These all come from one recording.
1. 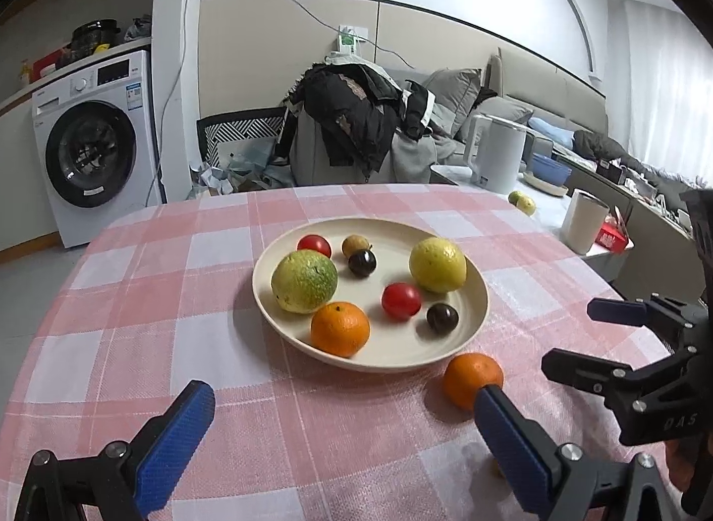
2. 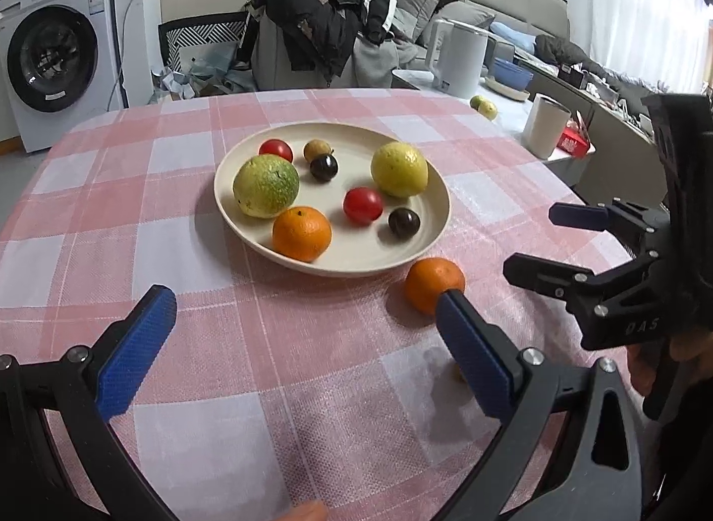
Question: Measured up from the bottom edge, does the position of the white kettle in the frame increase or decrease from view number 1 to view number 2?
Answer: Increase

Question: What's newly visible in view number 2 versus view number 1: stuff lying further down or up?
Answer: Down

